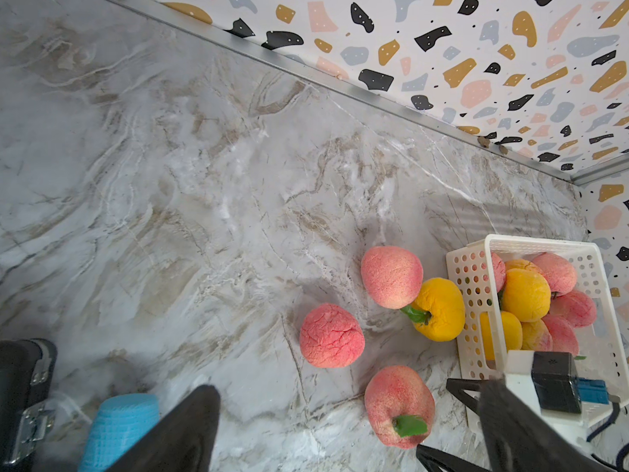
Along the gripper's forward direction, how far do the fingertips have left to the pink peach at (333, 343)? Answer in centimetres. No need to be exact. 14 centimetres more.
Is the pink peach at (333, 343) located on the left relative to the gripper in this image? Yep.
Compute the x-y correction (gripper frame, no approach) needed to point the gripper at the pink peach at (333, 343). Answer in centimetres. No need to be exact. Move 2 centimetres left and 12 centimetres down.
